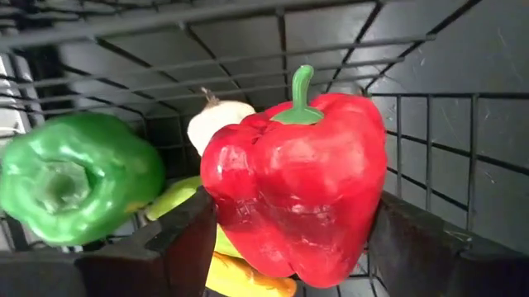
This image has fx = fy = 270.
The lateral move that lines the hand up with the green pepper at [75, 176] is 113 mm to the left.
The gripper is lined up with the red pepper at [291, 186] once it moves 3 mm to the left and 18 mm up.
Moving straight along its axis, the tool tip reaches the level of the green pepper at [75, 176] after 32 mm.
